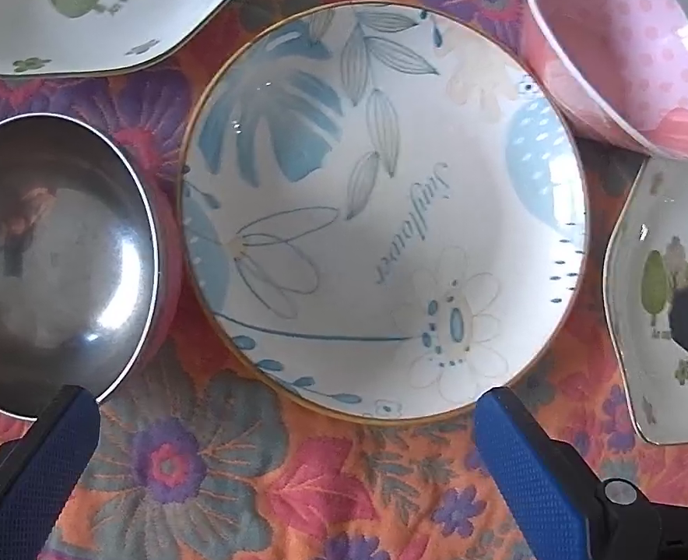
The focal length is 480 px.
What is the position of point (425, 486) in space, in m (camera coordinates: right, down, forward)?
(0.046, 0.111, 0.242)

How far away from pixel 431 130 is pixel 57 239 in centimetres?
19.5

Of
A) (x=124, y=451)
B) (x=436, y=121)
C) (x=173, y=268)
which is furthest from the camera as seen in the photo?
(x=436, y=121)

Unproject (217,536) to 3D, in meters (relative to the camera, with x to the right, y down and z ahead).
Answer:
(-0.062, 0.136, 0.221)

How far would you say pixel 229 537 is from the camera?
22.2 centimetres

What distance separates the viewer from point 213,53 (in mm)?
229

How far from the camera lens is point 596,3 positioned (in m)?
0.258

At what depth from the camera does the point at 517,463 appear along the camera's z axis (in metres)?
0.090

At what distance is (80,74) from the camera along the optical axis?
7.32 inches

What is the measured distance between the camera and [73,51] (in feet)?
0.684

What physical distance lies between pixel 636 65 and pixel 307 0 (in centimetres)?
22.8

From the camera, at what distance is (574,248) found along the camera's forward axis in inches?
9.07

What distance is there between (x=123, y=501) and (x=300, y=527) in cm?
9.4

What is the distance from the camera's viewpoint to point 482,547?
0.247 meters

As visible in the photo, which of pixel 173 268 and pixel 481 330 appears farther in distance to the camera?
pixel 481 330

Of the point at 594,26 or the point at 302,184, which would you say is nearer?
the point at 302,184

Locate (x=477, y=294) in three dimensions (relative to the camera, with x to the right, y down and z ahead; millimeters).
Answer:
(69, 8, 242)

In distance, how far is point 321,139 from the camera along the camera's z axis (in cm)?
23.6

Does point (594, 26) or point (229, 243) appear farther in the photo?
point (594, 26)

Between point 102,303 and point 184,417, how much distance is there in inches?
2.81

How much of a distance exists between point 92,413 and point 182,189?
0.418 feet

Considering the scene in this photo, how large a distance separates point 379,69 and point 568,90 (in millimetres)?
101

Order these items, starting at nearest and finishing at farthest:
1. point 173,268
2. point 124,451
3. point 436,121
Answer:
point 173,268, point 124,451, point 436,121
